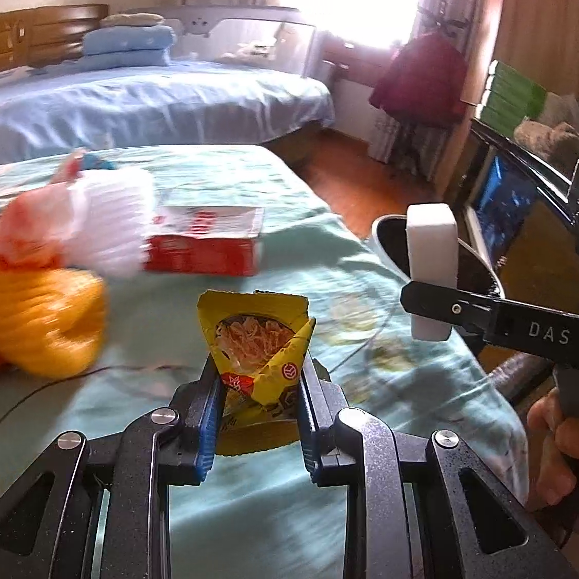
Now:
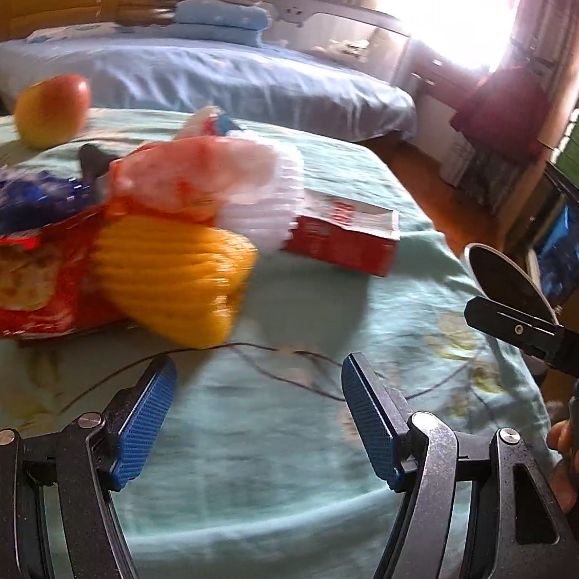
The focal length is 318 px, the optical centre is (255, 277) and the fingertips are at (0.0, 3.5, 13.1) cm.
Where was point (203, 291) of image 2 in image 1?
[38, 329]
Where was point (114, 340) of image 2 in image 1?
[7, 381]
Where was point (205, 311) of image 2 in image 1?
[42, 346]
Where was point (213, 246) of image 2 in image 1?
[47, 287]
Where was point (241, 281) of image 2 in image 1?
[82, 312]
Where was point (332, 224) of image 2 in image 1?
[187, 237]
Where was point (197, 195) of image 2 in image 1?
[27, 245]
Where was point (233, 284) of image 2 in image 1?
[68, 317]
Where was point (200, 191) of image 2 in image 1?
[27, 241]
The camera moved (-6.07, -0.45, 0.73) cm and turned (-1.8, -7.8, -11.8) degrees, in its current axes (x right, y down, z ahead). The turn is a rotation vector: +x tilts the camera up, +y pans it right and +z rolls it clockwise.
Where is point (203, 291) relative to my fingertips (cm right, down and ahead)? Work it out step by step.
Same point in image 1: (38, 329)
Lens distortion: too large to triangulate
Depth ≈ 11.8 cm
Right of the camera = (x - centre x) · depth / focal length = (203 - 255) · 11.8 / 318 = -1.9 cm
Down from the camera = (y - centre y) · depth / focal length = (291 - 277) · 11.8 / 318 = 0.5 cm
Offset = (right, down, depth) - fingertips = (-1.9, 0.5, 11.8) - (0.0, 3.5, 13.1) = (-1.9, -3.0, -1.3) cm
Would the fingertips close on that exact spot? no
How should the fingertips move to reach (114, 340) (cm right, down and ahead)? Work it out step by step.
Same point in image 1: (7, 381)
Lens distortion: too large to triangulate
Depth ≈ 14.6 cm
Right of the camera ≈ -7.1 cm
Down from the camera ≈ 3.1 cm
Offset = (right, down, depth) - fingertips = (-7.1, 3.1, 14.6) - (0.0, 3.5, 13.1) = (-7.1, -0.4, 1.5) cm
Would the fingertips close on that exact spot? no
